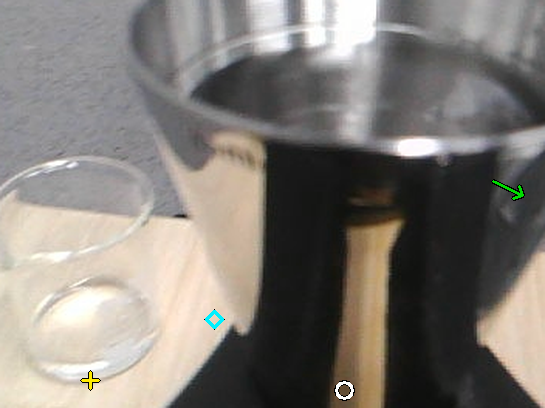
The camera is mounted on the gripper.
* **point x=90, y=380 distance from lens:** 27.4 cm
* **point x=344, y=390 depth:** 7.6 cm
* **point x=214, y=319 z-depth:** 29.5 cm
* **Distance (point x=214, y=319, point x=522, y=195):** 24.2 cm
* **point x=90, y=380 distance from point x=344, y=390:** 21.4 cm
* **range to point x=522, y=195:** 6.0 cm
